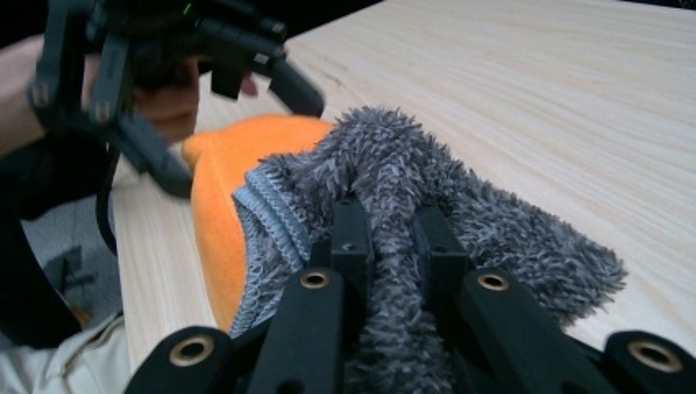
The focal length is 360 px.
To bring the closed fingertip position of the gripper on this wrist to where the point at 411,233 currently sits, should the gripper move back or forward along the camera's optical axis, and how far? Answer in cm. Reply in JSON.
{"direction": "back", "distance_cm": 2.3}

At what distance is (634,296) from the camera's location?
0.179 m

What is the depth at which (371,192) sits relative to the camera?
0.321 ft

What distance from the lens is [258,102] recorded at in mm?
417

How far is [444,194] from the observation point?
0.347 ft

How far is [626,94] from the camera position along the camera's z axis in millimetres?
296

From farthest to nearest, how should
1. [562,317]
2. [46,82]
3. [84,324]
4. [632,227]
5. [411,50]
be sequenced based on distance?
[84,324] → [411,50] → [632,227] → [46,82] → [562,317]

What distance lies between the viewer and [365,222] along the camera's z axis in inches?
3.39

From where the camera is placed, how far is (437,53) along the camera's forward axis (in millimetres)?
420

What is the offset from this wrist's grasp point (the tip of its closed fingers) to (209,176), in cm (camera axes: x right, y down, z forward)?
(-6.0, -1.4, 1.8)

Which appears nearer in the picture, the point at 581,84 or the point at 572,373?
the point at 572,373

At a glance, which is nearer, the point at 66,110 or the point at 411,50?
the point at 66,110

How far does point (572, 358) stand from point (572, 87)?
33.9 centimetres

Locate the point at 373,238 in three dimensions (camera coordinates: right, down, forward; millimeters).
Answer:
(6, 10, 87)

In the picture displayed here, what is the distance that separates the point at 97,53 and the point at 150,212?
15.9 cm

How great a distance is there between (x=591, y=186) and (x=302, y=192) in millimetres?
220

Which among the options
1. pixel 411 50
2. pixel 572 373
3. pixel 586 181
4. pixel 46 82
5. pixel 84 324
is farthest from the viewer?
pixel 84 324

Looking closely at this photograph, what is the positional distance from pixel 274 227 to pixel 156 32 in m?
0.148

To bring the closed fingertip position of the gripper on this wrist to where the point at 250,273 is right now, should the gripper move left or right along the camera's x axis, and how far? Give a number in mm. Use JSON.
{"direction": "left", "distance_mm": 34}

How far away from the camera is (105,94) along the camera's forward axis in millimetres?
151

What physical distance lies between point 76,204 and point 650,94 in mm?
1941

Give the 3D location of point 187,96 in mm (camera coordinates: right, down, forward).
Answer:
(-100, -63, 222)

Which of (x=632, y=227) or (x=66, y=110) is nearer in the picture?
(x=66, y=110)

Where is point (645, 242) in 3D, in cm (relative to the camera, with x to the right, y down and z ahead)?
(16.7, 2.5, 19.8)

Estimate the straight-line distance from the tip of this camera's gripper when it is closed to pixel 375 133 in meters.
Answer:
0.028

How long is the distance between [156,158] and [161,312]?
0.127 metres

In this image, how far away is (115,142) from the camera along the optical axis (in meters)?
0.152
